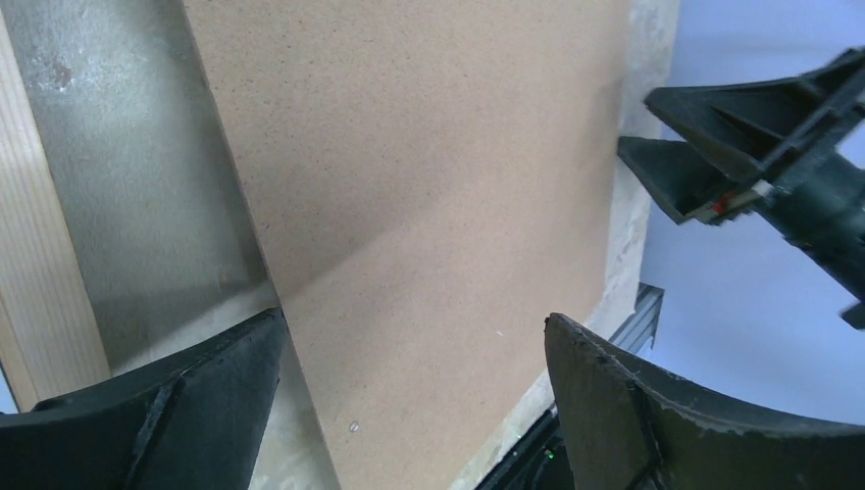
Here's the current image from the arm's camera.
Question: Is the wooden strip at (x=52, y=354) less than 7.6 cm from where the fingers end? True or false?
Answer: false

